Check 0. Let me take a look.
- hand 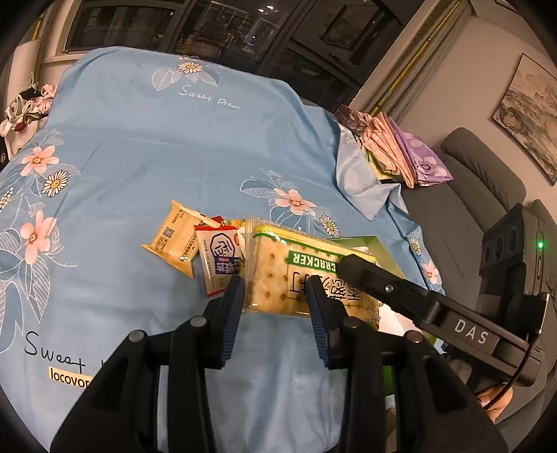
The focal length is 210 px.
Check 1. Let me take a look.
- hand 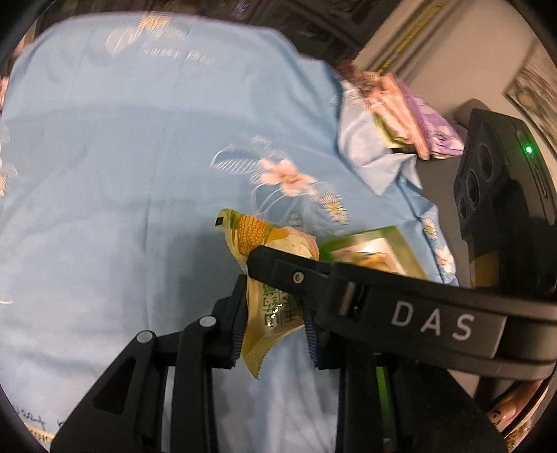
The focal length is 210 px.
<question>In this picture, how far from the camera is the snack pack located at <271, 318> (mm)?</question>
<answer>101 millimetres</answer>
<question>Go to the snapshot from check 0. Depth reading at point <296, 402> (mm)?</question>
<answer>198 millimetres</answer>
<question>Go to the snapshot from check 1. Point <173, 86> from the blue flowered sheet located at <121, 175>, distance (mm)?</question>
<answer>241 millimetres</answer>
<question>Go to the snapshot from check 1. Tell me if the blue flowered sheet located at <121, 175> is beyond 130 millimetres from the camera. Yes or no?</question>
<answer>Yes</answer>
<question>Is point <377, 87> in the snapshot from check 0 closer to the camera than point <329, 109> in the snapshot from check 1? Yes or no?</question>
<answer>No</answer>
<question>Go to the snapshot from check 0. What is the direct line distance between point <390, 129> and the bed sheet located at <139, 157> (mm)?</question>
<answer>926 millimetres</answer>
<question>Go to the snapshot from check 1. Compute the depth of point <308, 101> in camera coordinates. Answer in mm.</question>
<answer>473 millimetres</answer>
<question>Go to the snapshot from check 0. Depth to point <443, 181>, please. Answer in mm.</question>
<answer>749 millimetres</answer>
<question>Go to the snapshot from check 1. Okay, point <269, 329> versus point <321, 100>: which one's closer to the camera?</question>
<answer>Point <269, 329></answer>
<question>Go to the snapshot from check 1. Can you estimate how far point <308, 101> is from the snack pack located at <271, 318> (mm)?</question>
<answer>530 millimetres</answer>
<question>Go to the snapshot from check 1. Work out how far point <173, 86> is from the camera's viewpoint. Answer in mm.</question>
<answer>324 millimetres</answer>
